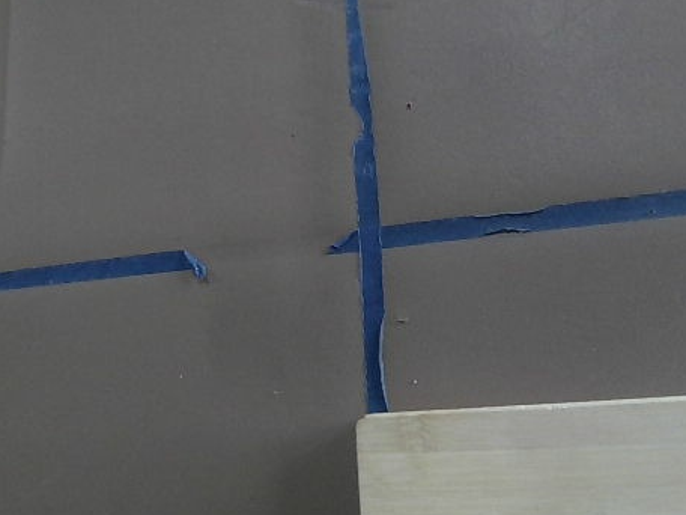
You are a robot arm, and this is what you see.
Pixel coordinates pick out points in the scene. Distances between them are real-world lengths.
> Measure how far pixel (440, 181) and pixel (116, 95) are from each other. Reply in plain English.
From pixel (440, 181) to pixel (116, 95) it is 173 mm.
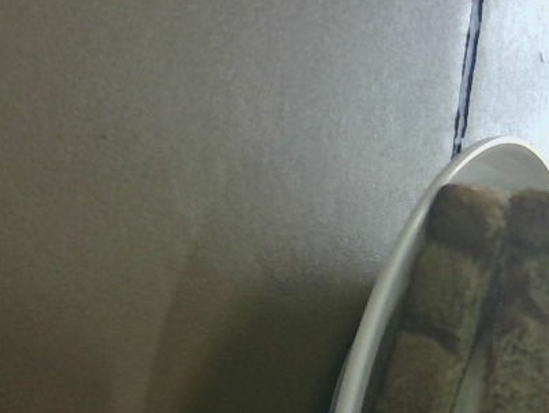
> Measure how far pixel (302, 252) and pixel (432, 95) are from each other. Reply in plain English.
From pixel (302, 252) to pixel (432, 95) it is 88 mm.
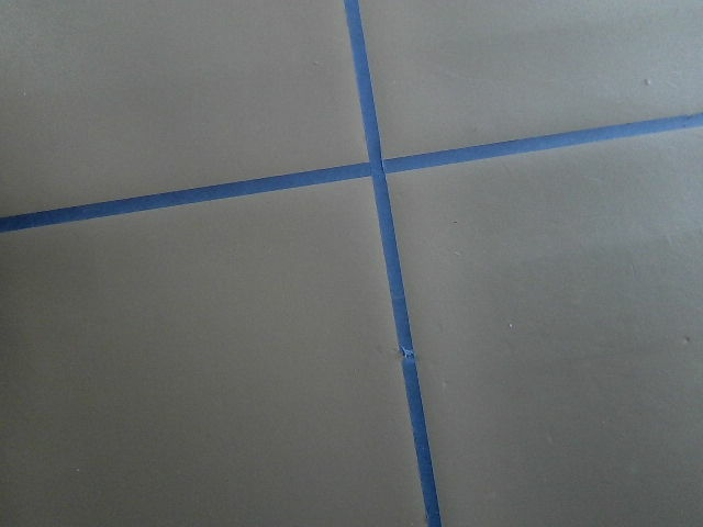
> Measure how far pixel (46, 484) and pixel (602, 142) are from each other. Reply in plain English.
From pixel (46, 484) to pixel (602, 142) it is 460 mm.
